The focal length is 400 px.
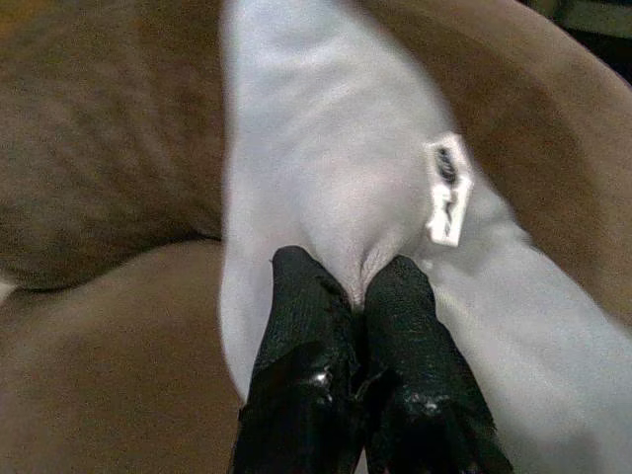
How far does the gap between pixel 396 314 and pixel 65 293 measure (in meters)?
0.67

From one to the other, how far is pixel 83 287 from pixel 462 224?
63.1 cm

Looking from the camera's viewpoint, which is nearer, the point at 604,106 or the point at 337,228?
the point at 337,228

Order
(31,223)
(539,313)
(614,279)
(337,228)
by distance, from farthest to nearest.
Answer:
(31,223)
(614,279)
(539,313)
(337,228)

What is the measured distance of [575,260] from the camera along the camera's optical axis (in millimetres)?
297

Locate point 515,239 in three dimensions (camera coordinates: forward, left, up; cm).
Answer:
(15.0, -7.5, -0.2)

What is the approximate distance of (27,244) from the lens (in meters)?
0.53

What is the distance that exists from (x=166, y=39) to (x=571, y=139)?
44.5 cm

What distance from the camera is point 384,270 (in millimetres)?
83

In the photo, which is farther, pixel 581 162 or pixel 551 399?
pixel 581 162

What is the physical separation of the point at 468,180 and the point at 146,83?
475 mm

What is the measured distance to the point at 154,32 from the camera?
0.48 meters

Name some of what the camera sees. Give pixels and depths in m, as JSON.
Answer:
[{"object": "small tag", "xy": [446, 187], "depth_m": 0.126}]

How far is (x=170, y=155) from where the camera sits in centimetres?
53.2

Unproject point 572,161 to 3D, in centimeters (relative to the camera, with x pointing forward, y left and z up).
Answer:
(31.5, -20.4, 5.8)

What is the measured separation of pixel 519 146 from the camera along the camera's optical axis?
13.33 inches

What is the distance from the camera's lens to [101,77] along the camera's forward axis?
489 mm

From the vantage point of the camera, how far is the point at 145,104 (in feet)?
1.65
